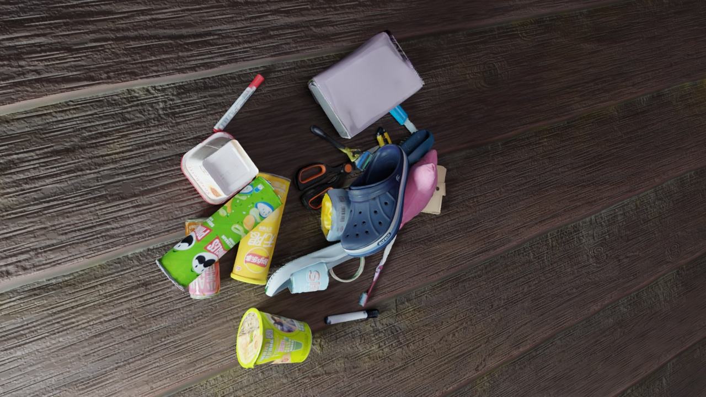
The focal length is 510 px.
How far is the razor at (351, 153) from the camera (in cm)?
107.6
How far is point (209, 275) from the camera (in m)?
0.925
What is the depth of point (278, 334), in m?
0.949
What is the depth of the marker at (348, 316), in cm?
112.0
